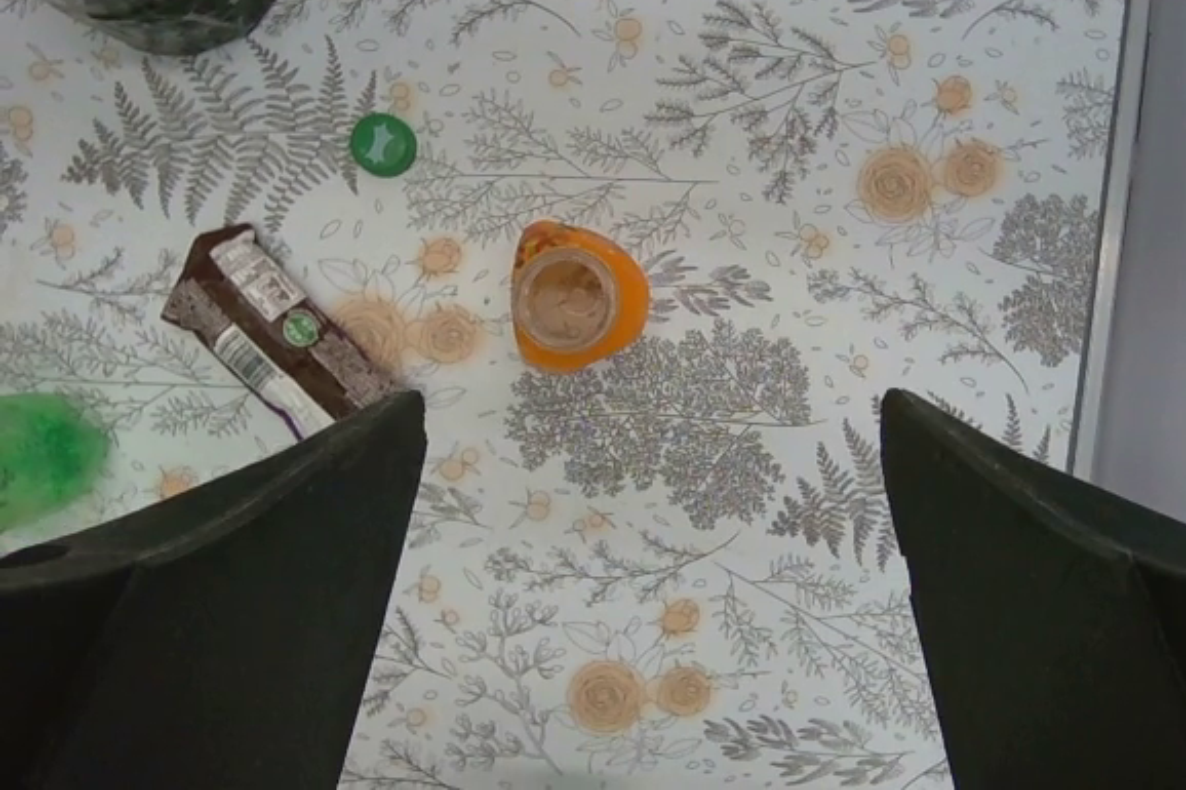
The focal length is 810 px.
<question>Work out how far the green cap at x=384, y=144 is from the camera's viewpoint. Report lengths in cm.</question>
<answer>38.5cm</answer>
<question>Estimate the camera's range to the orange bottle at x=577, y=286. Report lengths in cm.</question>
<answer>30.3cm</answer>
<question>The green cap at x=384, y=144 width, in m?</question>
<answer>0.031m</answer>
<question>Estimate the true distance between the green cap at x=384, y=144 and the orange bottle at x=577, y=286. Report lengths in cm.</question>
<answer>14.8cm</answer>
